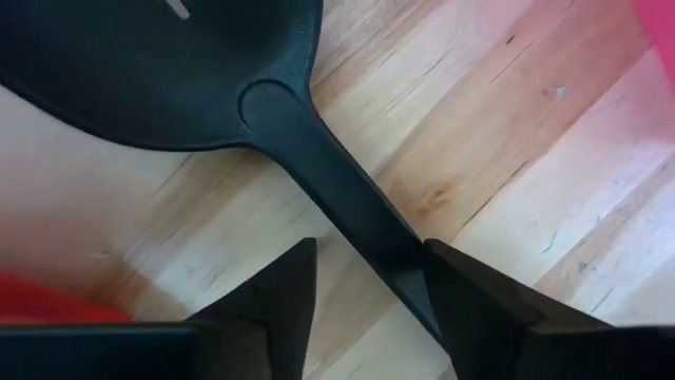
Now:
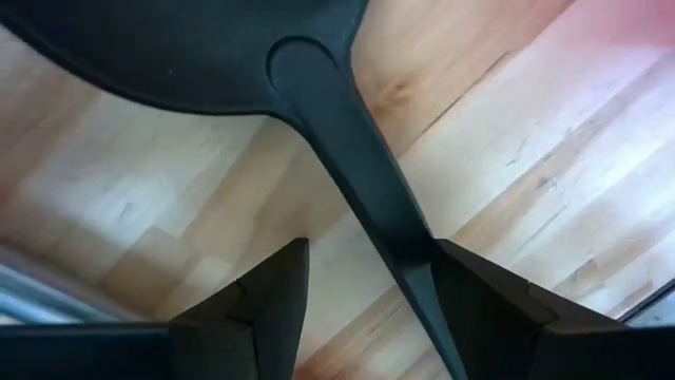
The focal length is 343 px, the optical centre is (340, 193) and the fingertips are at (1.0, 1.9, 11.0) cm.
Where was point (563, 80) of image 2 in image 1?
[583, 178]
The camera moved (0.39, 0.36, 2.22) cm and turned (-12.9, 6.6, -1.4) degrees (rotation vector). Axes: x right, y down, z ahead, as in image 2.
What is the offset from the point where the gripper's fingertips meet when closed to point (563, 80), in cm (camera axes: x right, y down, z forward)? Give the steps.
Match in image 1: (583, 178)
Lens distortion: small
Without the rotation = (583, 178) rotated by (12.9, -6.6, 1.4) degrees = (536, 108)
Shift in y = 108 - 80 = 28 px
Pixels from centre = 108 - 193 = -85 px
Depth = (focal length * move down - pixels from centre * move ahead) / shift = (343 * 0.36 - (-85) * 2.22) / 28 = (123.48 - (-188.7)) / 28 = 312.18 / 28 = 11.1 cm
Right of the camera = (x - centre x) * depth / focal length = (563 - 340) * 11.1 / 343 = 7.2 cm
Down from the camera = (y - centre y) * depth / focal length = (80 - 193) * 11.1 / 343 = -3.7 cm
From the fingertips = (right, down, depth) - fingertips = (7.2, -3.7, 11.1) - (1.0, 1.9, 11.0) = (6.2, -5.6, 0.1) cm
Between the fingers? no
